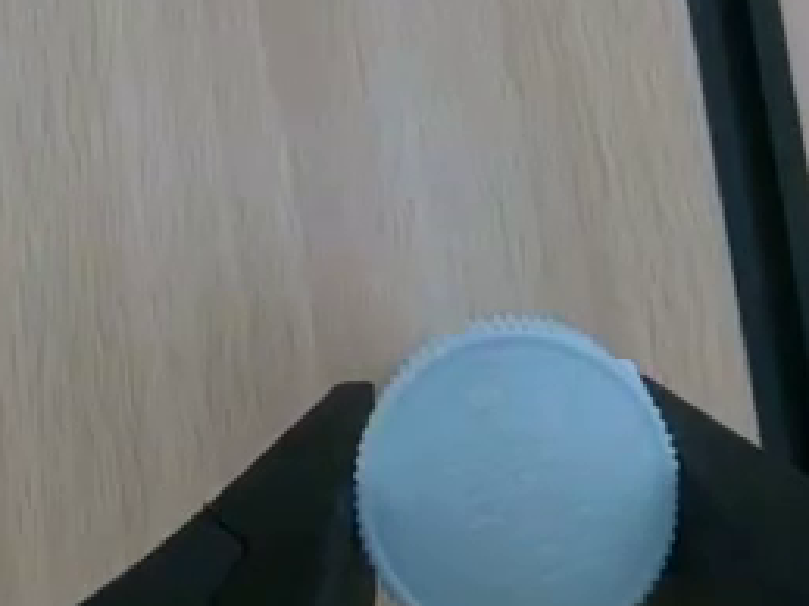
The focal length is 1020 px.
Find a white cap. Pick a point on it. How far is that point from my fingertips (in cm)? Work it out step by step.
Where the fingertips would meet: at (475, 424), depth ~ 10.9 cm
White cap: at (513, 451), depth ~ 8.3 cm
Forward = object depth - fingertip depth = 8.3 - 10.9 = -2.6 cm
Right of the fingertips ~ 0.1 cm
Down from the fingertips ~ -0.2 cm
Distance = sqrt(forward**2 + right**2 + down**2) = sqrt((-2.6)**2 + 0.1**2 + (-0.2)**2) = 2.6 cm
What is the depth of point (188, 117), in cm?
14.3
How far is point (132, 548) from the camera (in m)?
0.136
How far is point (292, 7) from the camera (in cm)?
14.7
